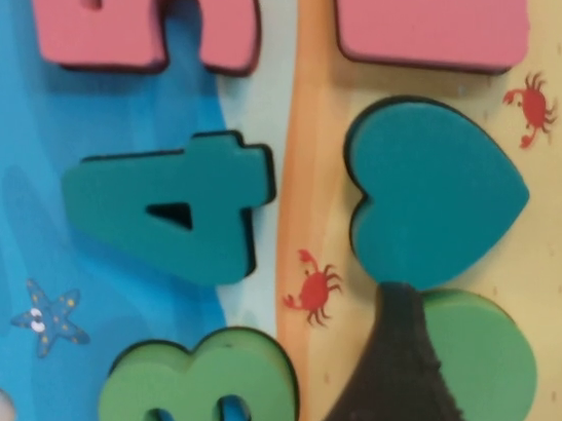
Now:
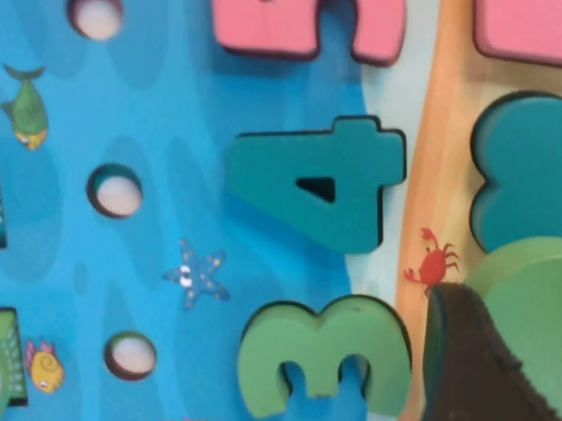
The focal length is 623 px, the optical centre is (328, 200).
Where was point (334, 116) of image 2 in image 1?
[190, 133]
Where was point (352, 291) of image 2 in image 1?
[228, 323]
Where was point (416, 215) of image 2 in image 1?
[291, 236]
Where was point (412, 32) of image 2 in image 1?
[270, 37]
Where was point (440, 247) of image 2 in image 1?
[320, 270]
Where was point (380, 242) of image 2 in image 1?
[253, 269]
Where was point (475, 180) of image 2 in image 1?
[352, 195]
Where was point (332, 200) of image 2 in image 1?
[189, 228]
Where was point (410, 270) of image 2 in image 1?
[289, 296]
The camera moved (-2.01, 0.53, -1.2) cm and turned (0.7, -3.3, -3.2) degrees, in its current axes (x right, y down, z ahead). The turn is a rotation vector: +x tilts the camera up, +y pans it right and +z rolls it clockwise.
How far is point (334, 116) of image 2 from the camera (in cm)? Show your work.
Same point in image 1: (190, 133)
Lens distortion: small
With the camera's turn undone = (190, 133) rotated by (-0.7, 3.3, 3.2) degrees = (231, 135)
Parallax in x = 231 − 334 = -103 px
Pixels from centre = 231 − 328 = -97 px
Depth = (focal length × move right − pixels from centre × move ahead) ÷ parallax = (623 × (-2.01) − (-97) × (-1.2)) ÷ (-103) = (-1252.23 − 116.4) ÷ (-103) = -1368.63 ÷ (-103) = 13.3 cm
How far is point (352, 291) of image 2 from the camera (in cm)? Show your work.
Same point in image 1: (228, 323)
Lens distortion: small
With the camera's turn undone = (228, 323) rotated by (-0.7, 3.3, 3.2) degrees = (257, 325)
Parallax in x = 257 − 352 = -95 px
Pixels from centre = 257 − 328 = -71 px
Depth = (focal length × move right − pixels from centre × move ahead) ÷ parallax = (623 × (-2.01) − (-71) × (-1.2)) ÷ (-95) = (-1252.23 − 85.2) ÷ (-95) = -1337.43 ÷ (-95) = 14.1 cm
